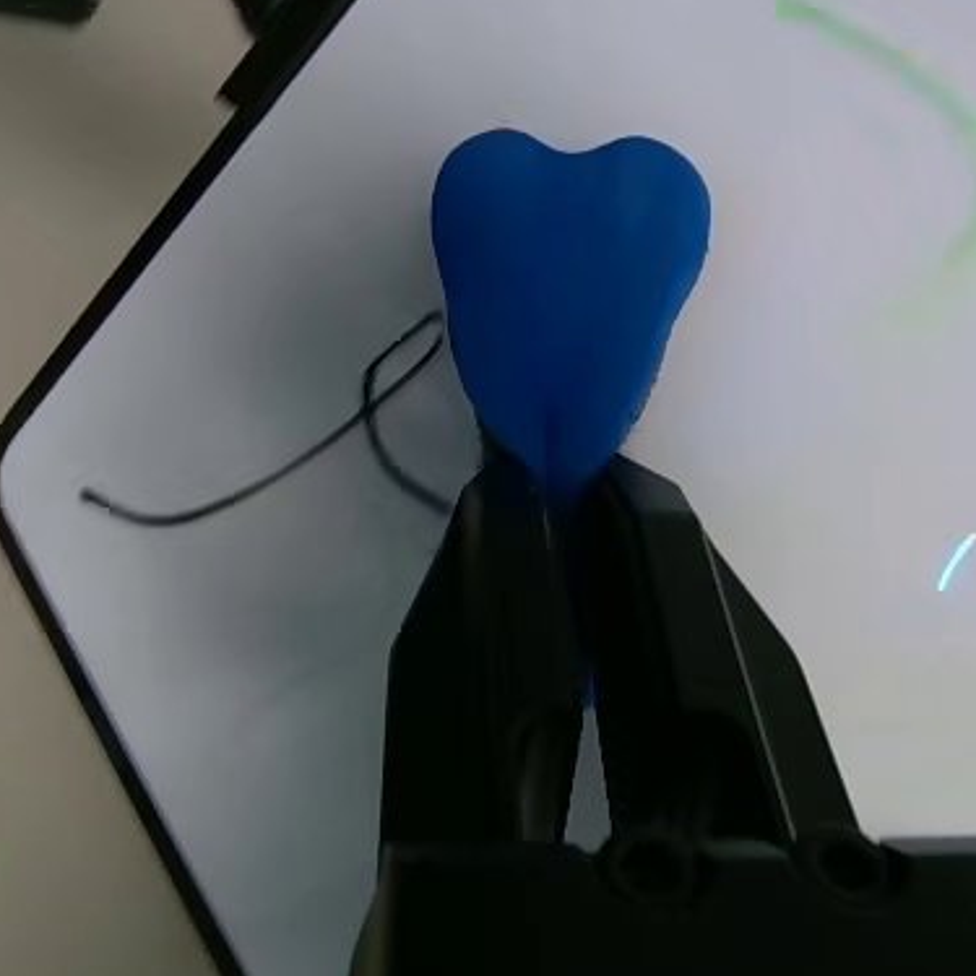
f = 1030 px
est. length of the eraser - 0.041m
